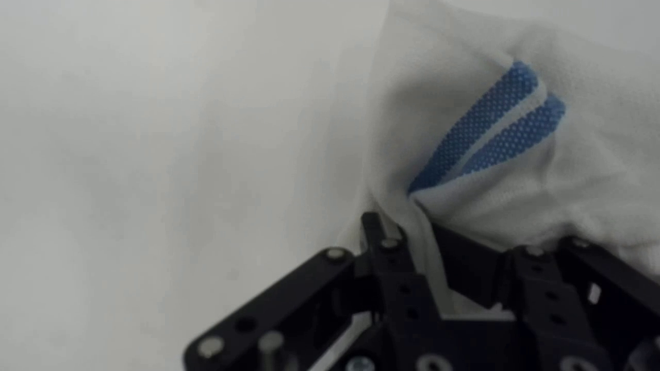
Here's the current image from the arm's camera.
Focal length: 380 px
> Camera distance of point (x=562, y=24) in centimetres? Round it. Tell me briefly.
Roughly 14 cm.
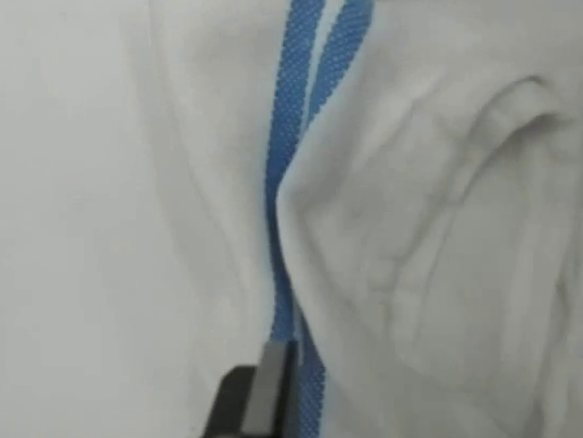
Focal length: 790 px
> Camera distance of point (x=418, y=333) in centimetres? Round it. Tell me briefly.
Roughly 28 cm.
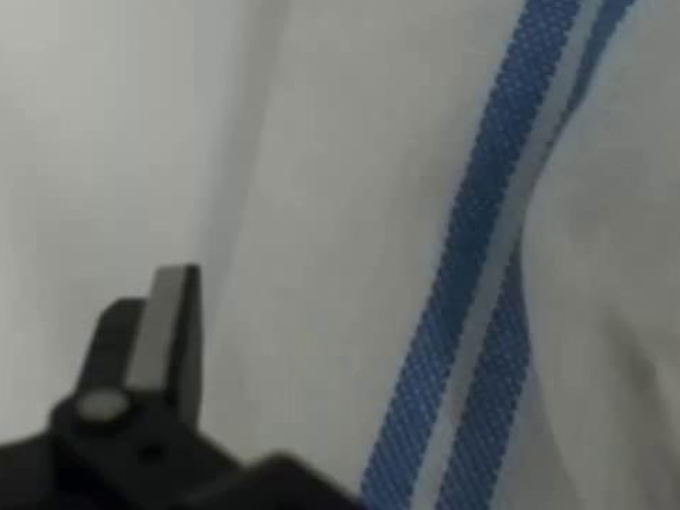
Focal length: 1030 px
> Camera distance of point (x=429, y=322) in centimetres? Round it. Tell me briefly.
Roughly 23 cm.
